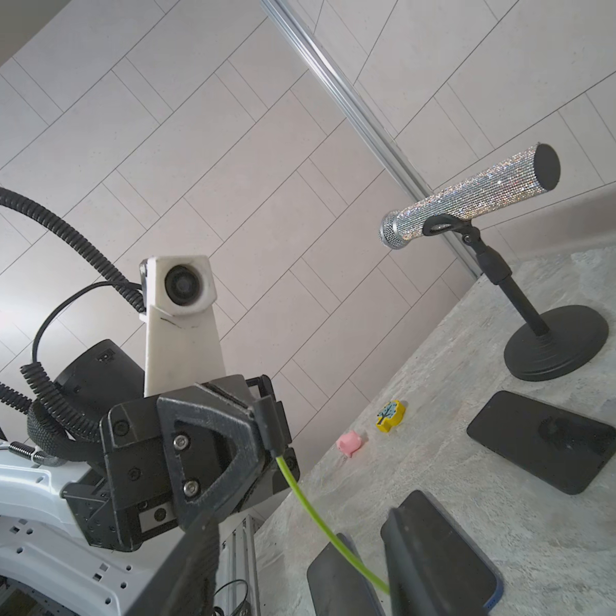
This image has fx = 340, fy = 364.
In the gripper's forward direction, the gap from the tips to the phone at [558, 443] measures 7.6 inches.
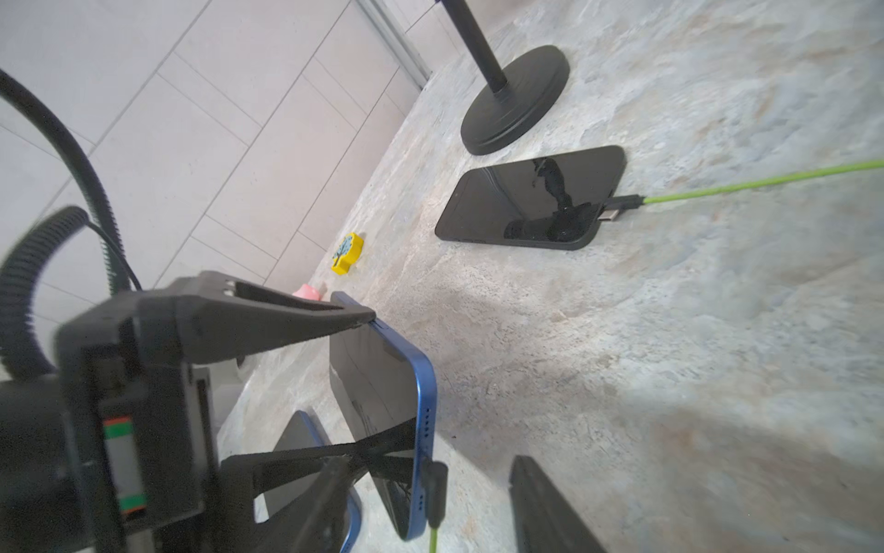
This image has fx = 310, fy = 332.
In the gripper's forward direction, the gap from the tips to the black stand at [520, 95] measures 10.7 inches.
